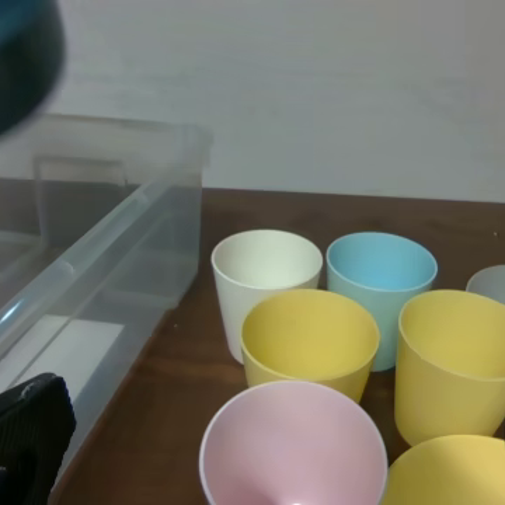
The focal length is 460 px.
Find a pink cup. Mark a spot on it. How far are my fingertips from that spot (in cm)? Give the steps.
Where the fingertips would meet: pixel (281, 417), depth ≈ 9.5 cm
Pink cup: pixel (293, 449), depth ≈ 23.0 cm
Forward = object depth - fingertip depth = 23.0 - 9.5 = 13.5 cm
Right of the fingertips ≈ 0.6 cm
Down from the fingertips ≈ 6.6 cm
Straight-line distance = √(forward² + right² + down²) = √(13.5² + 0.6² + 6.6²) = 15.0 cm
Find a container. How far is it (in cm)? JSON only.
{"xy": [20, 244], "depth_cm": 46.4}
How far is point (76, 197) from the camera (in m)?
0.436
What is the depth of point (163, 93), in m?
0.557
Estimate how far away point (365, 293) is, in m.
0.287
